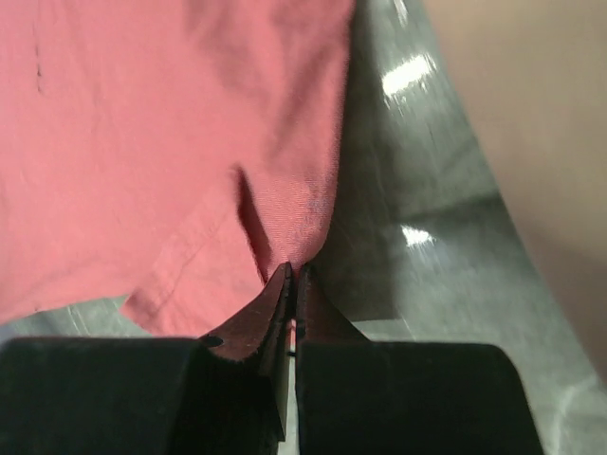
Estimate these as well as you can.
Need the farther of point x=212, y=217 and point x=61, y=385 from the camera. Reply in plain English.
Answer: Point x=212, y=217 is deeper.
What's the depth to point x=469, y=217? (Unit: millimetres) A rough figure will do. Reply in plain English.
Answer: 145mm.
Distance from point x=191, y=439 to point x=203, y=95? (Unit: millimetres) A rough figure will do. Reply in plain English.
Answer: Best guess: 174mm.
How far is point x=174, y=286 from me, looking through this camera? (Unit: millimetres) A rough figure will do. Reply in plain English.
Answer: That's 247mm.
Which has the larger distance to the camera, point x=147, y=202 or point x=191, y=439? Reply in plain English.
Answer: Point x=147, y=202 lies farther out.
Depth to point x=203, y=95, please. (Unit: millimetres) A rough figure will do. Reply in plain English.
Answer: Estimated at 181mm.
